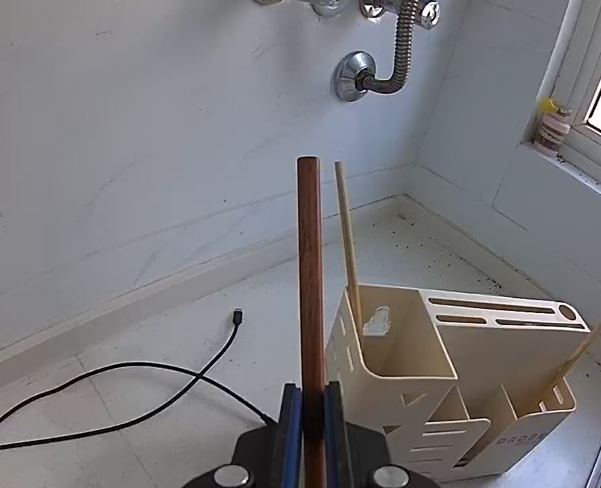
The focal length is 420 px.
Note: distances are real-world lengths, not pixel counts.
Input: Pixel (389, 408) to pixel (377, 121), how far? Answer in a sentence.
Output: A string stretched from pixel (389, 408) to pixel (377, 121) would measure 0.414 m.
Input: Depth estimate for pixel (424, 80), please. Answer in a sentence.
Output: Seen from the camera, pixel (424, 80) lies at a depth of 0.565 m.
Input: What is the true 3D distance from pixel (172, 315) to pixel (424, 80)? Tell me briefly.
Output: The 3D distance between pixel (172, 315) and pixel (424, 80) comes to 0.475 m.
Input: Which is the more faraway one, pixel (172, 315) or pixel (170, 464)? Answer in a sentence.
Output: Comparing pixel (170, 464) and pixel (172, 315), the more distant object is pixel (172, 315).
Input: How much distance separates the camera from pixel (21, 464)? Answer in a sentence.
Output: Seen from the camera, pixel (21, 464) lies at a depth of 0.270 m.
